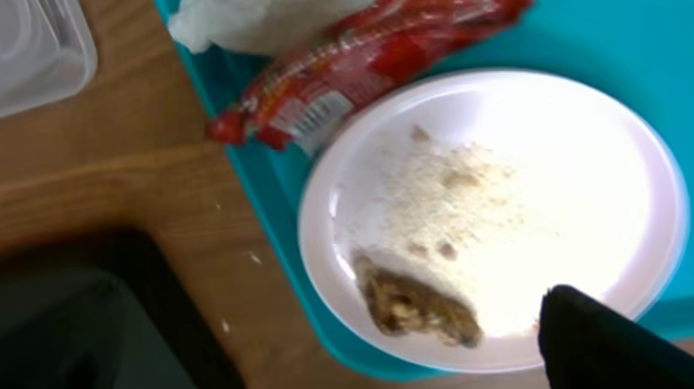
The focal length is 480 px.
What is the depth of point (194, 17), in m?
0.202
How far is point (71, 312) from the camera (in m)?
0.076
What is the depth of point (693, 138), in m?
0.228
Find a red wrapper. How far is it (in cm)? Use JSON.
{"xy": [455, 0], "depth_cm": 18.7}
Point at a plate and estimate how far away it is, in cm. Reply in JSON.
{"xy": [595, 193], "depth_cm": 23.8}
